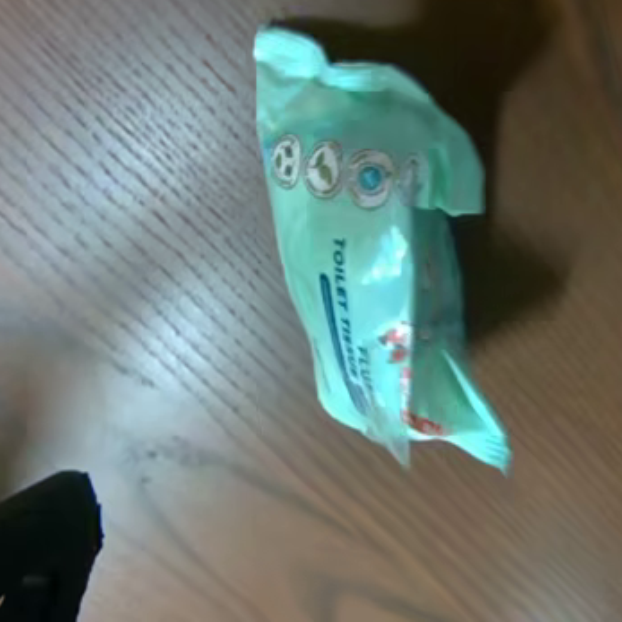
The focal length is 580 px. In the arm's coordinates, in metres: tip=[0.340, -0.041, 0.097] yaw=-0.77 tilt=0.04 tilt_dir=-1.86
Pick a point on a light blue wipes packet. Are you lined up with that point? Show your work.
Light blue wipes packet: at (373, 167)
Spot straight below the gripper: (368, 328)
Error right in the image ≈ 0.001 m
Error up in the image ≈ 0.039 m
Image right, in the arm's axes = (cos(yaw), sin(yaw)) = (cos(-0.77), sin(-0.77)) = (0.718, -0.696)
Image up, in the arm's axes = (-sin(yaw), cos(yaw)) = (0.696, 0.718)
Move = error right · image right + error up · image up = 0.001 · (0.718, -0.696) + 0.039 · (0.696, 0.718) = (0.028, 0.027) m
Goal = tip + move = (0.340, -0.041) + (0.028, 0.027) = (0.368, -0.014) m
Length of the move = √(0.028² + 0.027²) = 0.039 m
Lined up (within 0.02 m)? 0.039 ≥ 0.02, so no
